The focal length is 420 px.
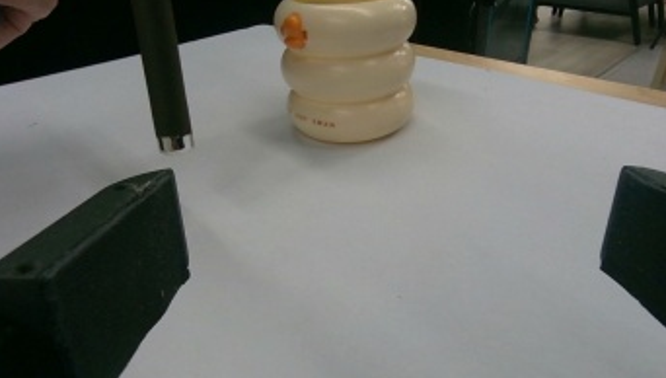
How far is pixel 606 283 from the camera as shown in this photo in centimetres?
19.0

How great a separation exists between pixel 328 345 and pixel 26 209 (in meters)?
0.23

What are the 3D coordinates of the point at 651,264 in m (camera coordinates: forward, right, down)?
(0.076, 0.061, 0.014)

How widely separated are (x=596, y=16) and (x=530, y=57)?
140.2 centimetres

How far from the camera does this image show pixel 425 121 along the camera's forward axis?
0.35 metres

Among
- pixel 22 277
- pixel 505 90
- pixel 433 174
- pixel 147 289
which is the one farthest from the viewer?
pixel 505 90

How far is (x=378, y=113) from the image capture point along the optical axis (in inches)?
12.33

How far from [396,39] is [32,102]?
392mm

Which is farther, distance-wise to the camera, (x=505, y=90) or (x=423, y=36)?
(x=423, y=36)

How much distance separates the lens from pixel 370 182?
28.2cm

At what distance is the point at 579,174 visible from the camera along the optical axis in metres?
0.27

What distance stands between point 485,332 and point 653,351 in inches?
2.57

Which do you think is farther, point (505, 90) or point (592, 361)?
point (505, 90)

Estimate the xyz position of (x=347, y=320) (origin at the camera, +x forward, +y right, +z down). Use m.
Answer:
(0.189, 0.007, 0.059)

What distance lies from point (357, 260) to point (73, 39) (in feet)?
2.40

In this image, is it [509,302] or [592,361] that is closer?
[592,361]

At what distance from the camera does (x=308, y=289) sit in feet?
0.68

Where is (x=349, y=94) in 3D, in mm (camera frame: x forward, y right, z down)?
(301, 12, -67)

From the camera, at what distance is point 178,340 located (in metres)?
0.19

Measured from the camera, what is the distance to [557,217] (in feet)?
0.77

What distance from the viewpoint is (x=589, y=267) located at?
0.20 metres

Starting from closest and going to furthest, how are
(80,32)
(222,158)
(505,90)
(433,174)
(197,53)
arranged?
(433,174) < (222,158) < (505,90) < (197,53) < (80,32)

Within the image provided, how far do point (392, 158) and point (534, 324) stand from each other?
6.26 inches
